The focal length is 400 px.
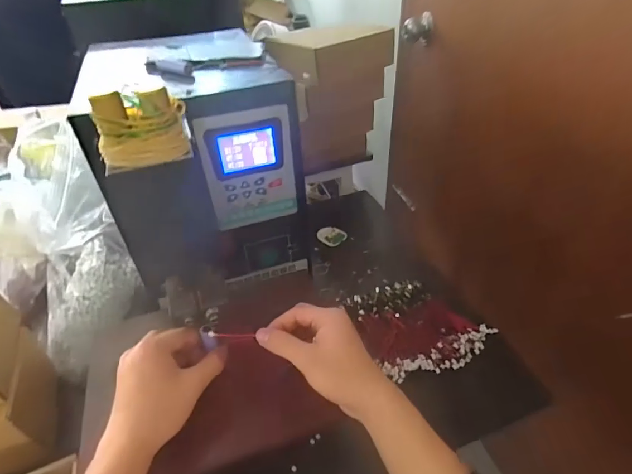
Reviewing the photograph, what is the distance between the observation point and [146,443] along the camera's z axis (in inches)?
13.40

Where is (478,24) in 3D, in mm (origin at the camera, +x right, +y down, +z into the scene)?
(328, -429, 791)

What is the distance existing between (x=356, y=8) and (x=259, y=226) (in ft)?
4.65

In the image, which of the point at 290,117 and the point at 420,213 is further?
the point at 420,213

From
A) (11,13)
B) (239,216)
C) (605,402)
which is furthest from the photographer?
(11,13)

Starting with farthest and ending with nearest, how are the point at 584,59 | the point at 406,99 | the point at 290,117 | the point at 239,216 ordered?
the point at 406,99 → the point at 584,59 → the point at 239,216 → the point at 290,117

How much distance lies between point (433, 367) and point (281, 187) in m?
0.33

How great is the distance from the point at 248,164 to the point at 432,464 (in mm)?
364

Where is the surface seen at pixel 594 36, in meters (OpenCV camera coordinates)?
(0.416, -0.299, 0.578)

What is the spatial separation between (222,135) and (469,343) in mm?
447

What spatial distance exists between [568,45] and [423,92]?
0.47m

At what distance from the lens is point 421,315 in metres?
0.62

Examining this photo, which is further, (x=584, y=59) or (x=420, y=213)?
(x=420, y=213)

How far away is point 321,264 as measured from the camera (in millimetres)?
748

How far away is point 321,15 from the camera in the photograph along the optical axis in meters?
1.78

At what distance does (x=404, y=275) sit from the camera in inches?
34.02

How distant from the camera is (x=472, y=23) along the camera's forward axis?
0.81 m

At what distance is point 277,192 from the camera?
52.0 centimetres

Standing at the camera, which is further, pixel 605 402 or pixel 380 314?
pixel 605 402

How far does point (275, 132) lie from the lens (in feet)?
1.55

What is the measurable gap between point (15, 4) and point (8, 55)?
17.2 centimetres

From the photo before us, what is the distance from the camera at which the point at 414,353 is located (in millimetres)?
564

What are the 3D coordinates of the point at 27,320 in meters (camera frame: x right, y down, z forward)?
(-0.423, 0.124, 0.601)
